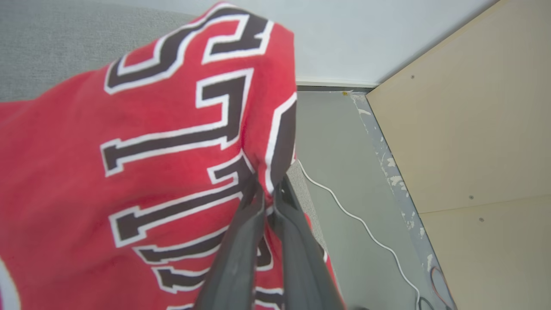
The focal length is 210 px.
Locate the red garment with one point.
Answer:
(64, 181)

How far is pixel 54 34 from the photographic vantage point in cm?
18.0

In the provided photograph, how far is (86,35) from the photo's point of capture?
0.640ft

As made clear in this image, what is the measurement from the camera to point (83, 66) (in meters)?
0.183

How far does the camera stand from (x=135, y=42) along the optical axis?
0.717ft
